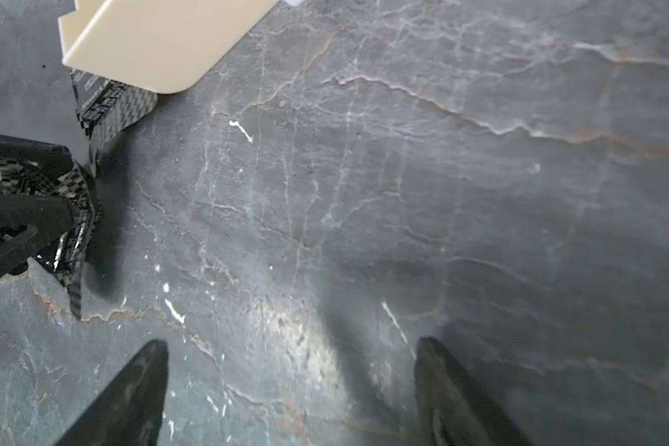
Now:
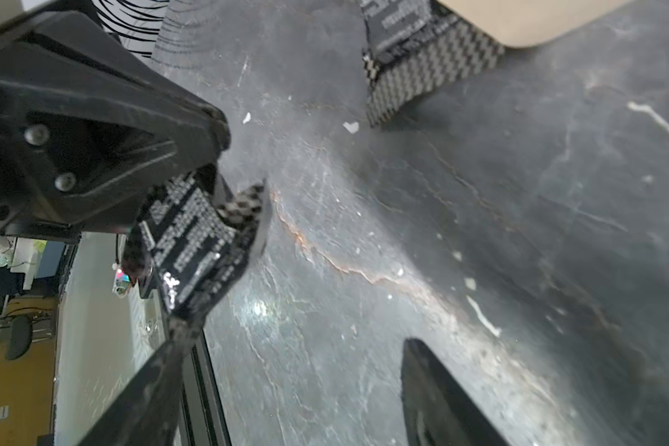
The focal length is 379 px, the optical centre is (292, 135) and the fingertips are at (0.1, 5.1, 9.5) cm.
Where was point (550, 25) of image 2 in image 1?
[181, 75]
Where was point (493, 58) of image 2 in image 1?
[151, 104]
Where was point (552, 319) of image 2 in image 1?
[208, 292]
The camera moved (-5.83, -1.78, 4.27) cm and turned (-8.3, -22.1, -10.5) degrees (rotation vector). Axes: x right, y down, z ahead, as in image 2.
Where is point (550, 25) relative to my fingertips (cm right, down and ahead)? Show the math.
In image 1: (181, 75)
Lens distortion: small
Without the rotation = (181, 75) rotated by (8.3, 22.1, 10.5) degrees = (346, 13)
Disparity in x = 346 - 550 = -204 px
Pixels from centre = 346 - 292 = 54 px
Depth = (focal length * move right - pixels from centre * move ahead) / disparity = (379 * (-5.83) - 54 * 4.27) / (-204) = (-2209.57 - 230.58) / (-204) = -2440.15 / (-204) = 12.0 cm
Right of the camera: about 8.2 cm
Down from the camera: about -3.3 cm
From the fingertips = (right, down, depth) - fingertips = (8.2, -3.3, 12.0) - (0.1, 5.1, 9.5) = (8.1, -8.4, 2.5) cm
Is that point where the fingertips would close? no
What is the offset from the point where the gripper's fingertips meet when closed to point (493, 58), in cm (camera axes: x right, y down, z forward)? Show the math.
In image 1: (151, 104)
Lens distortion: small
Without the rotation = (151, 104) rotated by (8.3, 22.1, 10.5) degrees = (314, 40)
Disparity in x = 314 - 493 = -179 px
Pixels from centre = 314 - 292 = 22 px
Depth = (focal length * move right - pixels from centre * move ahead) / disparity = (379 * (-5.83) - 22 * 4.27) / (-179) = (-2209.57 - 93.94) / (-179) = -2303.51 / (-179) = 12.9 cm
Right of the camera: about 6.9 cm
Down from the camera: about -2.4 cm
From the fingertips = (right, down, depth) - fingertips = (6.9, -2.4, 12.9) - (0.1, 5.1, 9.5) = (6.8, -7.5, 3.4) cm
Is that point where the fingertips would close? no
